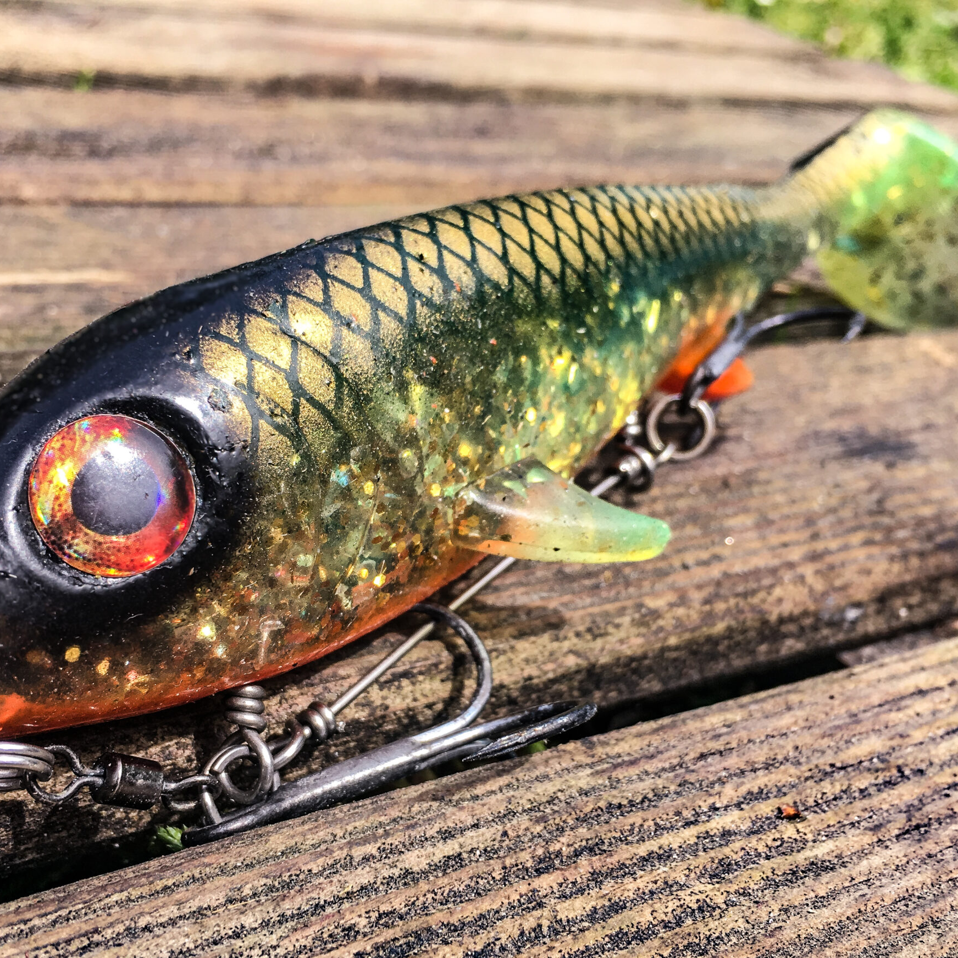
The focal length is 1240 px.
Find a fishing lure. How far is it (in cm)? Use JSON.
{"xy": [352, 441], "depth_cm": 12.9}
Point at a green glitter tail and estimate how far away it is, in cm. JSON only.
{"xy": [902, 222], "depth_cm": 20.2}
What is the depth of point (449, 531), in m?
0.142
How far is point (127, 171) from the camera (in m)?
0.225
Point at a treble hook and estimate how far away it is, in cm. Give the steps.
Pixel: (405, 747)
Edges: (183, 840), (591, 702)
Span in pixels = √((591 − 183)² + (840 − 702)²) = 431 px
True span ≈ 4.9 cm
Depth = focal length × true span ÷ span in pixels = 1240 × 4.9 ÷ 431 = 14.1 cm
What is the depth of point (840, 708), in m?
0.150
